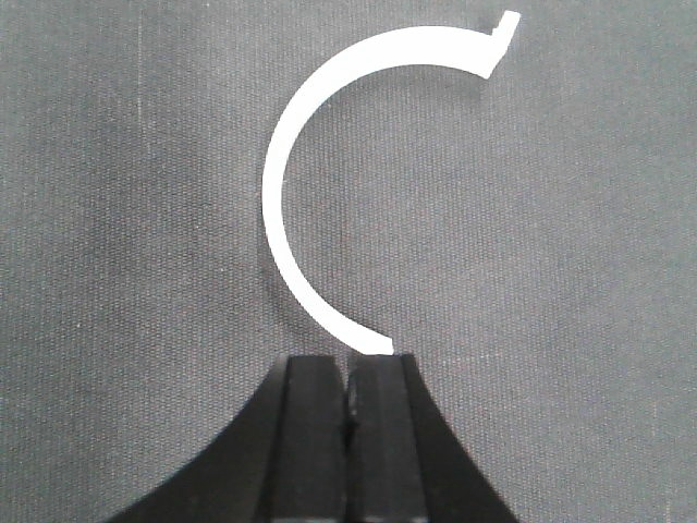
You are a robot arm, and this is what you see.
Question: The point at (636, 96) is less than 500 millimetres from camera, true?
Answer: Yes

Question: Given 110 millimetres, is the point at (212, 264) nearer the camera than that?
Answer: No

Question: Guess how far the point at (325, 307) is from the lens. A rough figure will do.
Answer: Around 260 millimetres.

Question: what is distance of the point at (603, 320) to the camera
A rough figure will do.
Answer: Estimated at 274 millimetres.

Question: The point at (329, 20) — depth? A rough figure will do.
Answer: Estimated at 279 millimetres.

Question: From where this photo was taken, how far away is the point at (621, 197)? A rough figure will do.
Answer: That's 280 millimetres.

